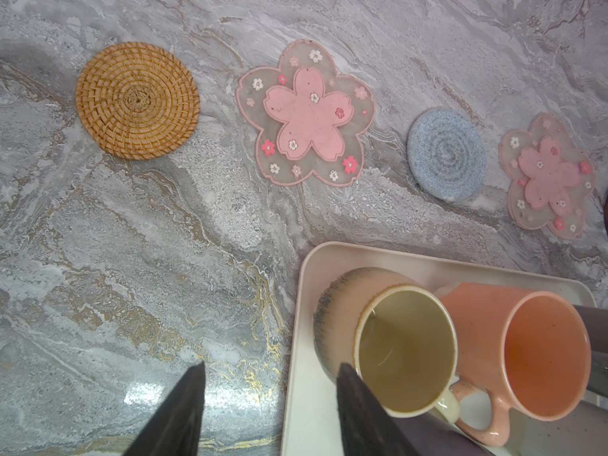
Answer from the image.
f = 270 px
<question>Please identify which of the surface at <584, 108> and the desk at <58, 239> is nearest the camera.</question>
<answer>The desk at <58, 239>.</answer>
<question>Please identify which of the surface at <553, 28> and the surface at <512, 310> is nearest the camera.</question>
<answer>The surface at <512, 310>.</answer>
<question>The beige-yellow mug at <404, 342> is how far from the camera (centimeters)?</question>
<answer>24.6 centimetres.</answer>
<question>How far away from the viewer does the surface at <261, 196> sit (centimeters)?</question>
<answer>26.9 centimetres.</answer>
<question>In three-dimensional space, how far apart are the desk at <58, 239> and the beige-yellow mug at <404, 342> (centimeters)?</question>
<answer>31.3 centimetres.</answer>
